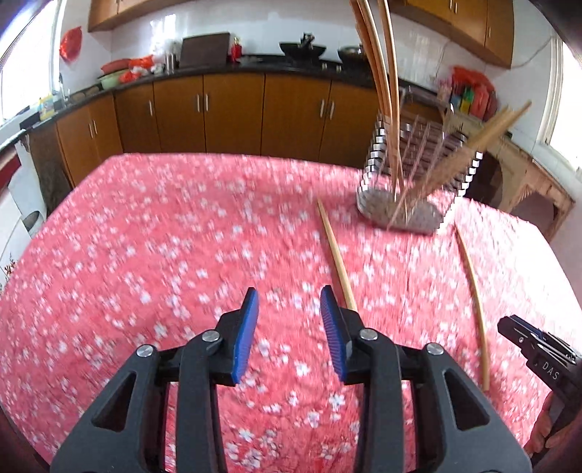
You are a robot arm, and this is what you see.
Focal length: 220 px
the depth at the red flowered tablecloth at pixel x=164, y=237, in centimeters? 21.3 cm
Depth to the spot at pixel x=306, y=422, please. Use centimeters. 11.0 cm
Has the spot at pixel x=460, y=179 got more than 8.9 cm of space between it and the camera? yep
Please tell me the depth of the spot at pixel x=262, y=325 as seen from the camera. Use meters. 0.161 m
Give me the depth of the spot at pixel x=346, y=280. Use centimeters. 19.4 cm
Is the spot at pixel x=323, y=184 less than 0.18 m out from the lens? nope
